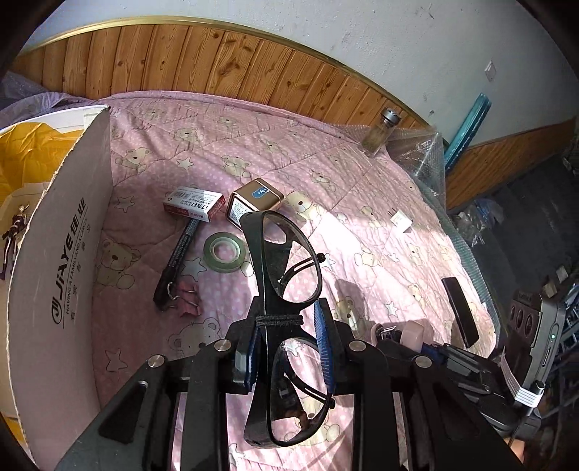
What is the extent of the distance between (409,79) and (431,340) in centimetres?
79.6

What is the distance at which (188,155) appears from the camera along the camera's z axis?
319 millimetres

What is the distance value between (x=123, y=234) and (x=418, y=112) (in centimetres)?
98.2

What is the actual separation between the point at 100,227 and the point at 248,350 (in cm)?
23.6

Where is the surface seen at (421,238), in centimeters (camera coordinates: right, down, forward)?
(33.1, -1.8, 48.6)

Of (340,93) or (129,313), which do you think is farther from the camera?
(340,93)

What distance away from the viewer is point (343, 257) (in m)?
0.326

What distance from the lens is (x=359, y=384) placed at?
0.061 metres

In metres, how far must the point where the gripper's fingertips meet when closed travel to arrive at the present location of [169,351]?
0.127

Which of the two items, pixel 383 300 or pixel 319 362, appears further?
pixel 383 300

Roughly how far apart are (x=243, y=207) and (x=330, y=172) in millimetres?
288

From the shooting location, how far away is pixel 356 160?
0.593m

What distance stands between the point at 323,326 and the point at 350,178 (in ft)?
1.522

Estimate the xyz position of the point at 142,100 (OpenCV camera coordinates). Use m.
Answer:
(-0.368, -0.363, 0.376)

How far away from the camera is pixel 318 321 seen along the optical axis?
107 mm

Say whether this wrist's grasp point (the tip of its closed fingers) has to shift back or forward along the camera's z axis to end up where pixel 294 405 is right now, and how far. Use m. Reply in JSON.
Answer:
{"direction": "back", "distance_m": 0.032}

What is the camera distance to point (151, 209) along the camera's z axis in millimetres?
237

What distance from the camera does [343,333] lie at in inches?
3.57

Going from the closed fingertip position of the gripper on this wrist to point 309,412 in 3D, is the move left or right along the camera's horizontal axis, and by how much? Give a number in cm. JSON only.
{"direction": "right", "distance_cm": 2.0}

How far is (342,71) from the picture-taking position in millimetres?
495

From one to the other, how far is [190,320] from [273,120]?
546 mm

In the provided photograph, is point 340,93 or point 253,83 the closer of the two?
point 253,83

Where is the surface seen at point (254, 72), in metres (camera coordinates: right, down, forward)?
(-0.091, -0.458, 0.454)

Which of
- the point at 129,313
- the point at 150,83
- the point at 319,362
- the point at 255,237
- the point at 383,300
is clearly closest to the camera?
the point at 255,237

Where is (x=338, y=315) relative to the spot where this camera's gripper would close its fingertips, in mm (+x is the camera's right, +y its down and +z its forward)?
(61, 50, 129)

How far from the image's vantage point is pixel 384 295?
315 mm

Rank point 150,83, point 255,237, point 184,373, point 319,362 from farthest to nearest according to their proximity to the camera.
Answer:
point 150,83 → point 319,362 → point 255,237 → point 184,373
